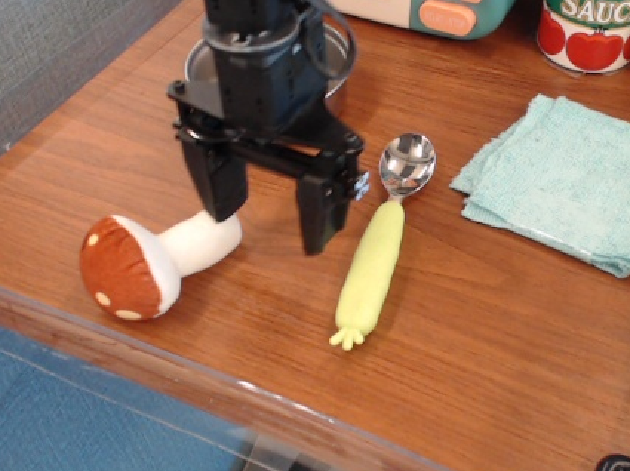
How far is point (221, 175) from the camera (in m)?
0.436
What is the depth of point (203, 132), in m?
0.418
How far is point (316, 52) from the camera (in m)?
0.399
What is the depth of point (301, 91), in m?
0.398
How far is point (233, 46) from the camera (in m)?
0.357
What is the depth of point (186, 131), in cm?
41.5
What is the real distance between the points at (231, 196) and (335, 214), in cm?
5.8
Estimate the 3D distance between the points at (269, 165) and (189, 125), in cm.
4.2
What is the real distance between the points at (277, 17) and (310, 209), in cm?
8.8
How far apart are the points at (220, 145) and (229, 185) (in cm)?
2.9
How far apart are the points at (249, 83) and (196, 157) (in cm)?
6.1
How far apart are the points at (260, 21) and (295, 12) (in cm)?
2.5
